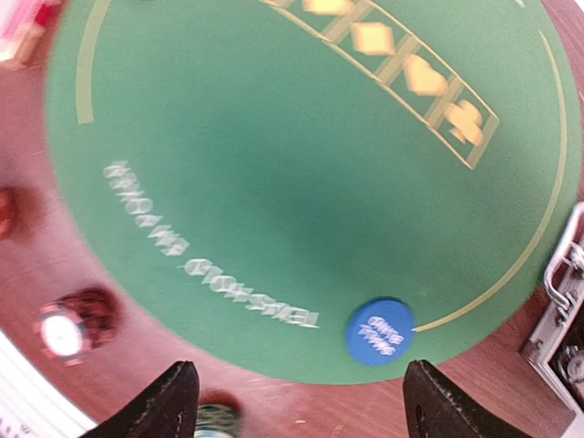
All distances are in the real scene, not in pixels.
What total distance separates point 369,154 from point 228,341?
14.9 centimetres

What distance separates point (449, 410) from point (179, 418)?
0.261ft

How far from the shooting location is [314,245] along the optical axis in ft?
0.619

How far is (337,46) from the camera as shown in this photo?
187 mm

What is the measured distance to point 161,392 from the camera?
7.1cm

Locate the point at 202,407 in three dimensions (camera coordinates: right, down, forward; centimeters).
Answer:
(-6.6, 13.3, 18.1)

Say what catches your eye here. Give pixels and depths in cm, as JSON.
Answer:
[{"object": "blue disc", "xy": [380, 331], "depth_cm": 19.2}]

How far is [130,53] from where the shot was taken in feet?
0.558

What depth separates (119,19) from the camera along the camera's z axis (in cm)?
16.7

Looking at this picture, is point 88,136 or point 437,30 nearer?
point 88,136

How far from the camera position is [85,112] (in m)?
0.168

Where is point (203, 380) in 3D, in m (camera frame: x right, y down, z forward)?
(-0.063, 0.112, 0.185)

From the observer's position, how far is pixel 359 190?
7.52 inches

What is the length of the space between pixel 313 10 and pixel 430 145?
0.411 feet

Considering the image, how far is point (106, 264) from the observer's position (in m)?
0.173

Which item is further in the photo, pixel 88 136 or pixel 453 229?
pixel 453 229

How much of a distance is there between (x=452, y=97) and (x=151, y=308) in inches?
10.05
